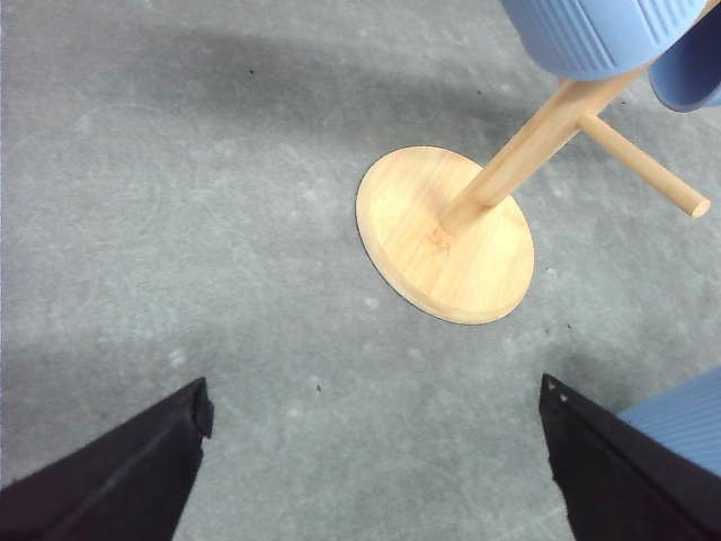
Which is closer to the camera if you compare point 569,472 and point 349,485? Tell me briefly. Point 569,472, by the look of it.
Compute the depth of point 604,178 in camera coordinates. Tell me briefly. 526 millimetres, roughly.
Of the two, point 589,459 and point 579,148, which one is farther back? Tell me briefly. point 579,148
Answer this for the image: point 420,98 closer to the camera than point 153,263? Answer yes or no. No.
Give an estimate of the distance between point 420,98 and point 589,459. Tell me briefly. The distance is about 408 millimetres.
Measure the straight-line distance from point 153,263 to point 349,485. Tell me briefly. Straight line: 167 millimetres.
